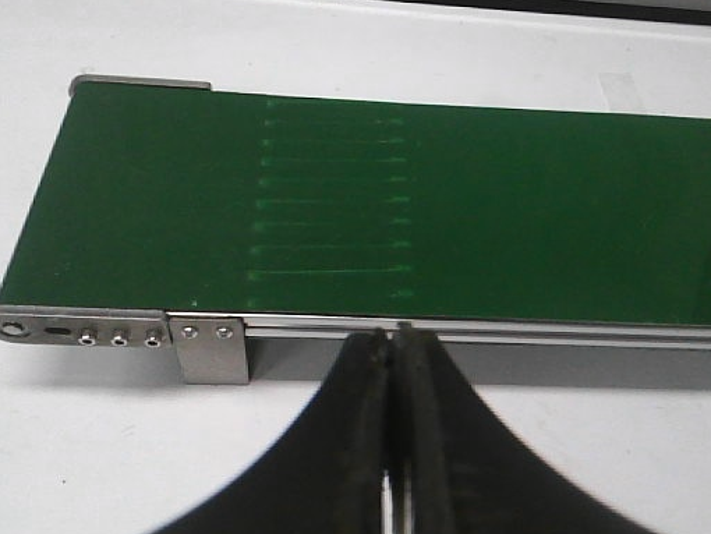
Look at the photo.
Of pixel (354,307) and pixel (18,357), which lies nearer to the camera? Reply in plain English.

Pixel (354,307) is closest.

26 centimeters: is pixel (177,187) farther than that from the camera?

Yes.

Determine the distance from pixel (18,357) to pixel (354,307). Reply in plain English.

About 18.4 centimeters, straight-line.

Which of pixel (307,267) and pixel (325,66) is the camera farther from? Reply in plain English.

Pixel (325,66), it's more distant.

Could you figure out which of pixel (131,501) and pixel (215,43) is farther away? Reply in plain English.

The farther one is pixel (215,43).

